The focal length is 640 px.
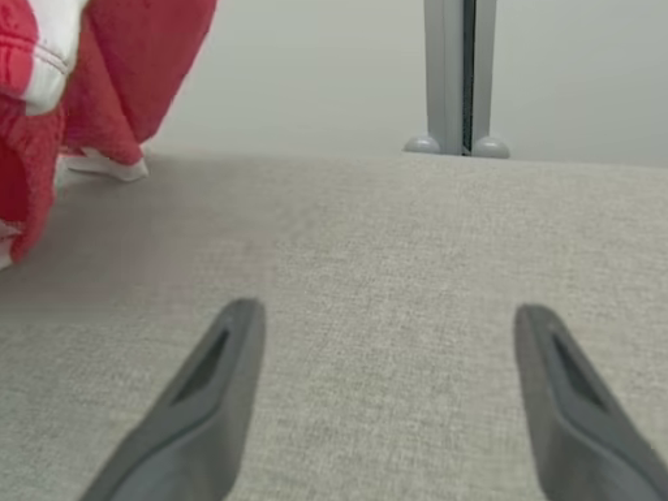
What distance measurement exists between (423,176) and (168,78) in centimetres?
13.1

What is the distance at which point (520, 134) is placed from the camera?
624mm

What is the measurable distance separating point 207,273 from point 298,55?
0.43m

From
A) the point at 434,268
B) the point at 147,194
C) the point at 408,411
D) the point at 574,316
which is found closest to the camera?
the point at 408,411

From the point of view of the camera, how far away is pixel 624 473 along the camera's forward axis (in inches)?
2.77

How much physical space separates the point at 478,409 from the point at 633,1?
1.557ft

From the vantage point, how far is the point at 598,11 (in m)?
0.54

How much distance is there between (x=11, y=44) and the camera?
0.612ft

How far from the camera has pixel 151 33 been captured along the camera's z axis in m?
0.28

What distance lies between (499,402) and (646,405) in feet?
0.14

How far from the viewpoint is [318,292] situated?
24.7cm

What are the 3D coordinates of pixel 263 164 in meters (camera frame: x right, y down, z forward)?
(-0.038, -0.047, 0.357)

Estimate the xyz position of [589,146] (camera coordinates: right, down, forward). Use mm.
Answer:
(246, -102, 603)

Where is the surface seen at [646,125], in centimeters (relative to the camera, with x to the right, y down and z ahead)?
(29.0, -11.7, 57.4)

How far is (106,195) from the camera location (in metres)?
0.34

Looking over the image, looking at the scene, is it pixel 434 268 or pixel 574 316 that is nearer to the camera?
pixel 574 316

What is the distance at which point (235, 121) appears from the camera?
0.71m

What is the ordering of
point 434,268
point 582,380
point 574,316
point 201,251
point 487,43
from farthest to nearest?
1. point 487,43
2. point 201,251
3. point 434,268
4. point 574,316
5. point 582,380

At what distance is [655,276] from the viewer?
236 mm

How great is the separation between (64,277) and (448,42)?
440mm

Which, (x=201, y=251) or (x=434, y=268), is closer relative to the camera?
(x=434, y=268)

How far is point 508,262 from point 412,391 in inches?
3.20

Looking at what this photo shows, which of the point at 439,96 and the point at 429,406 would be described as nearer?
the point at 429,406
